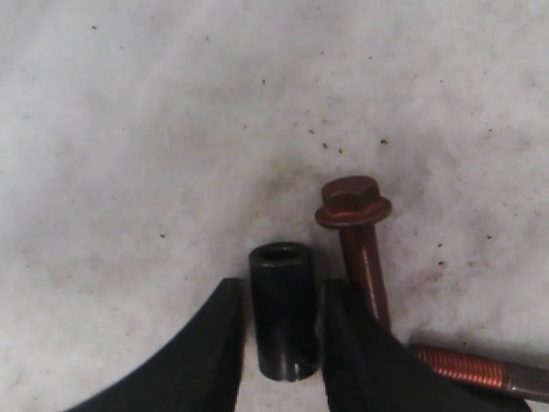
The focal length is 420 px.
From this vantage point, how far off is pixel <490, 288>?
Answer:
It's roughly 0.130 meters from the lens.
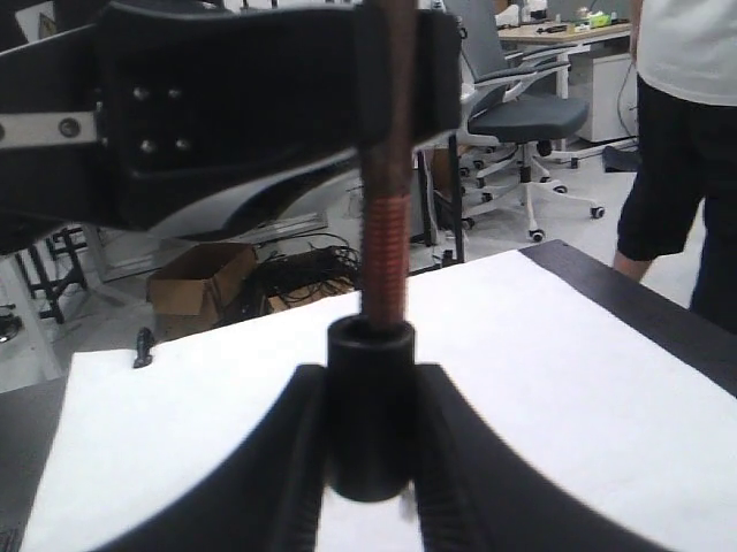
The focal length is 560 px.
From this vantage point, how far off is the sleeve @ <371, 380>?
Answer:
It's roughly 0.104 meters from the lens.
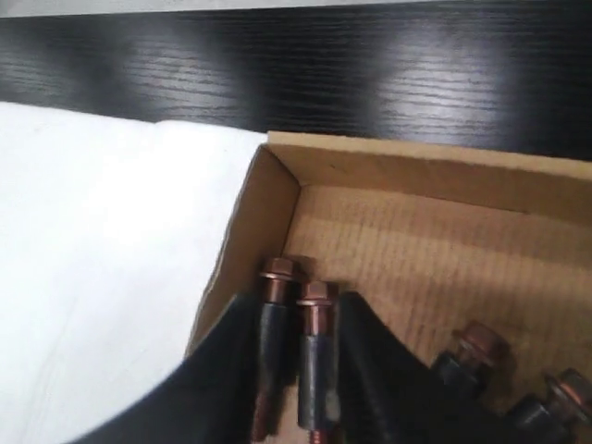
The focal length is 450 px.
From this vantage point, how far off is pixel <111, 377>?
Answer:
It's roughly 0.234 meters from the lens.
